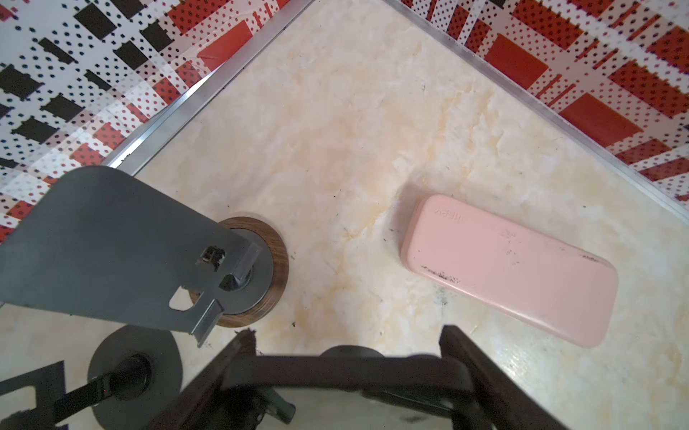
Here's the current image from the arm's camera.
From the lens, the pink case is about 8 inches away.
